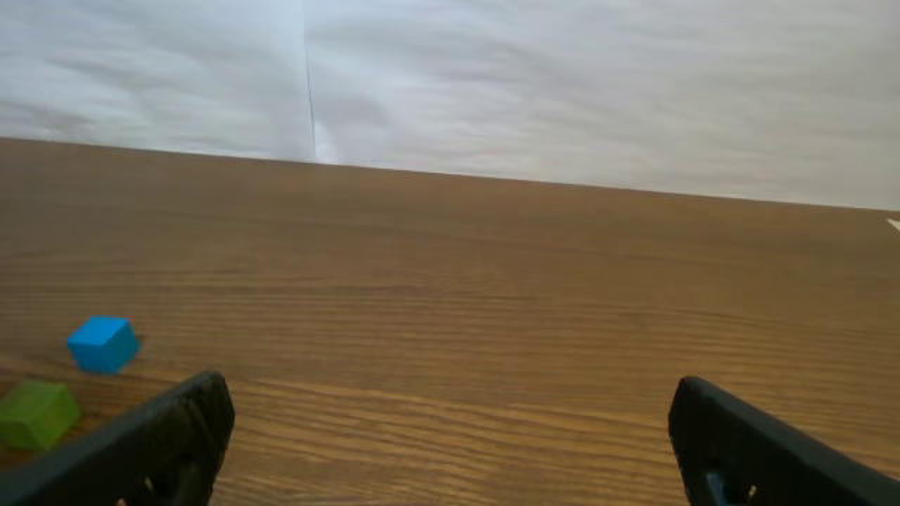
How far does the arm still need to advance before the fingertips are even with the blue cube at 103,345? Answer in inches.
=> 6.4 inches.
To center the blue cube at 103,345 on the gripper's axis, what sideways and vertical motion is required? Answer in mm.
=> Left by 233 millimetres; down by 122 millimetres.
